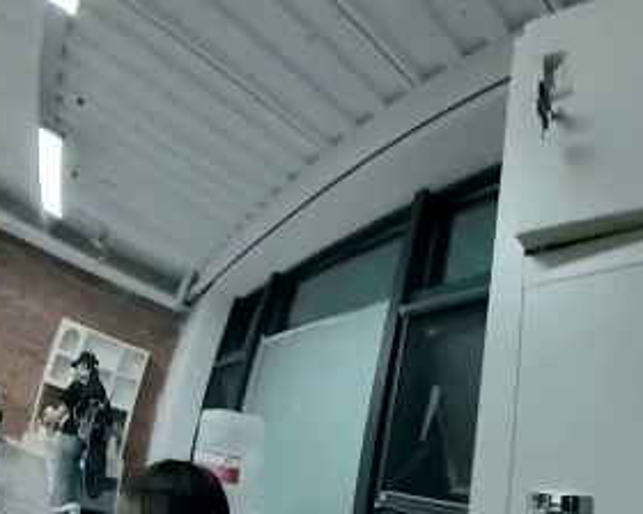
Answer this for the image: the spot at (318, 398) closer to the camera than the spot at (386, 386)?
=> no
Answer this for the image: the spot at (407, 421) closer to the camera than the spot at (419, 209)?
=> yes
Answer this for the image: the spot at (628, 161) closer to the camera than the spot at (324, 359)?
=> yes
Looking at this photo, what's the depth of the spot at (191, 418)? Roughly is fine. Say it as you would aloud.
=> three hundred twenty centimetres
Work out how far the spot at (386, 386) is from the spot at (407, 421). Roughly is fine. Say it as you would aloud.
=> sixteen centimetres
